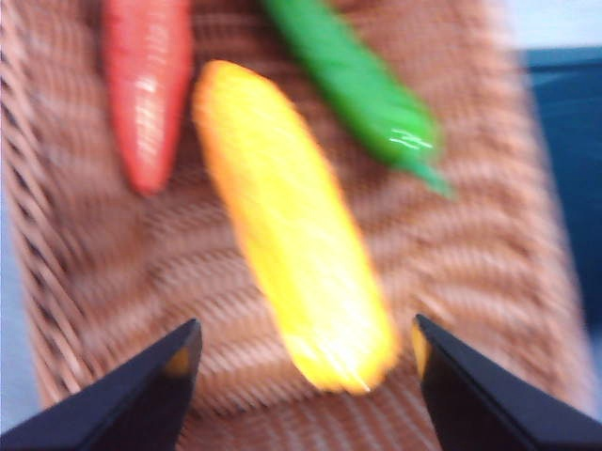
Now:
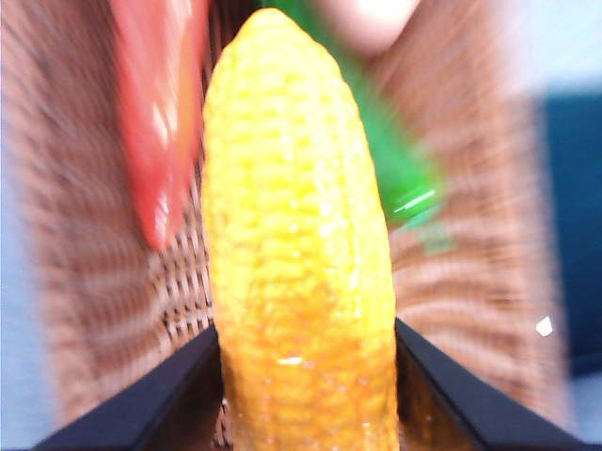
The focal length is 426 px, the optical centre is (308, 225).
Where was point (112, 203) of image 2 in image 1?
[97, 139]
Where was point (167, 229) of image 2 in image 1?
[157, 174]
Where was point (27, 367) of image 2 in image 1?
out of view
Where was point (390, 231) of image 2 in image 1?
[394, 182]
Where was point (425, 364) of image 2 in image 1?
on the gripper
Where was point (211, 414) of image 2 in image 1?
on the gripper
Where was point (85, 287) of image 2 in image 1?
[67, 224]
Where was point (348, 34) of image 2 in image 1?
out of view
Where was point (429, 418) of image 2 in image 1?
on the gripper
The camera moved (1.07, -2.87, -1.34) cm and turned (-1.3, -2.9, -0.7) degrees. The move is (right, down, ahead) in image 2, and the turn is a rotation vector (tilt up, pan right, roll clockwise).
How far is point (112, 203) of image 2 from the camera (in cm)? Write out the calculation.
Same point in image 1: (97, 139)
Lens distortion: small
Corrected for the turn = (97, 139) rotated by (1.3, 2.9, 0.7) degrees = (123, 129)
Shift in y = 129 - 203 = -74 px
Pixels from centre = 129 - 225 = -96 px
Depth = (focal length × move down - pixels from centre × move ahead) / shift = (426 × (-2.87) - (-96) × (-1.34)) / (-74) = (-1222.62 - 128.64) / (-74) = -1351.26 / (-74) = 18.3 cm
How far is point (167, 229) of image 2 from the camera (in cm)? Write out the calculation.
Same point in image 1: (157, 174)
Lens distortion: small
Corrected for the turn = (157, 174) rotated by (1.3, 2.9, 0.7) degrees = (181, 163)
Shift in y = 163 - 229 = -66 px
Pixels from centre = 163 - 225 = -62 px
Depth = (focal length × move down - pixels from centre × move ahead) / shift = (426 × (-2.87) - (-62) × (-1.34)) / (-66) = (-1222.62 - 83.08) / (-66) = -1305.7 / (-66) = 19.8 cm
